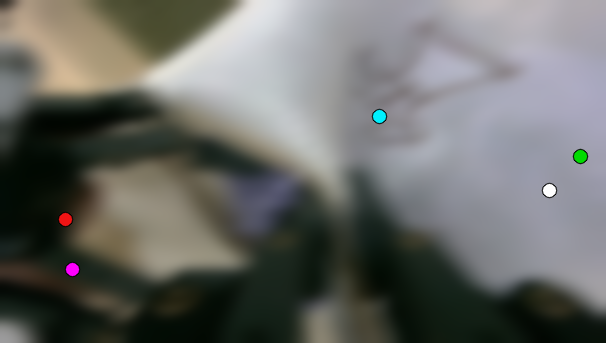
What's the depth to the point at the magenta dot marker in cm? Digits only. 12.4
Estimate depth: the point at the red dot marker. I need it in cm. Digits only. 12.5
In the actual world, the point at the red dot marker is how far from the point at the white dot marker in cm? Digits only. 21.3
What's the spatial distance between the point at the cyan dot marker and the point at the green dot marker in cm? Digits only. 9.5
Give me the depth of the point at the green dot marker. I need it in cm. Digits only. 14.5
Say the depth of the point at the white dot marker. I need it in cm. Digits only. 14.4
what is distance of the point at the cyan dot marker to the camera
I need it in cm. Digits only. 16.1
